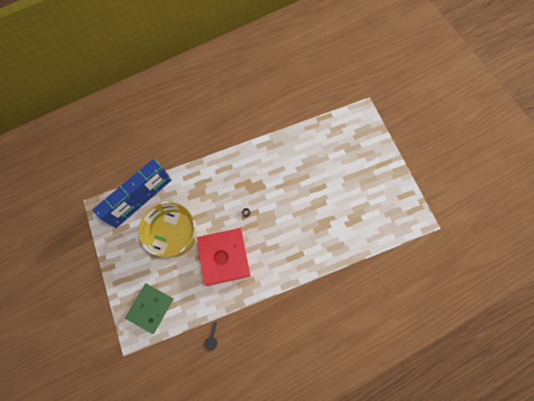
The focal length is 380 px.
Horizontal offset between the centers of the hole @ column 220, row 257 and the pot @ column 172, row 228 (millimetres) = 110
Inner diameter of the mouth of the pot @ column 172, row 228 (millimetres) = 99
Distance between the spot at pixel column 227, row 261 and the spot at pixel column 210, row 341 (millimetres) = 146
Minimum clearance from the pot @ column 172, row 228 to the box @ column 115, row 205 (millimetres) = 38
